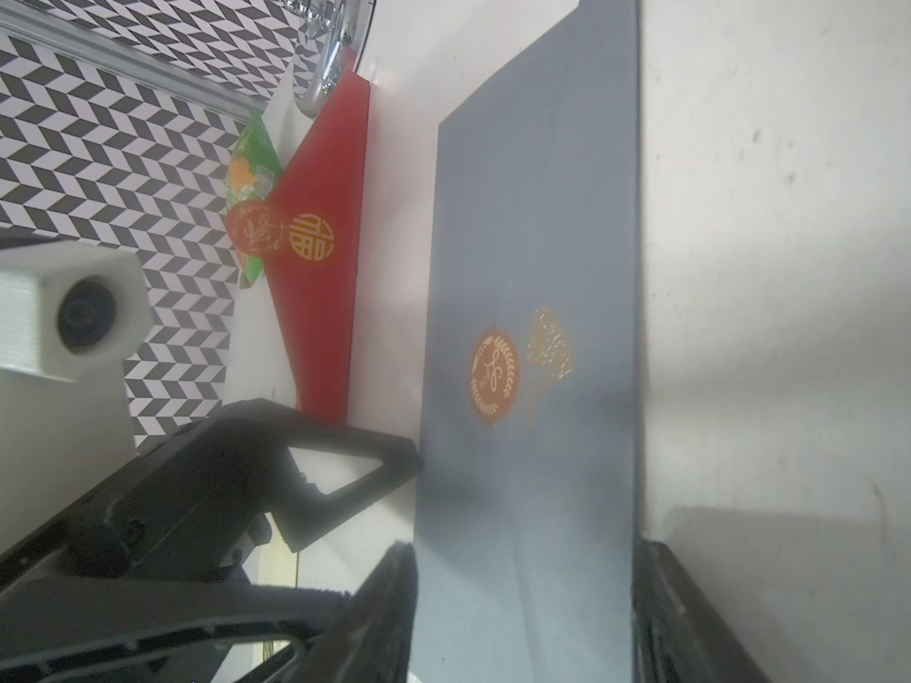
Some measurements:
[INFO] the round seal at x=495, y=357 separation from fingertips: 6.3 cm.
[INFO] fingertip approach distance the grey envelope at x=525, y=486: 3.1 cm.
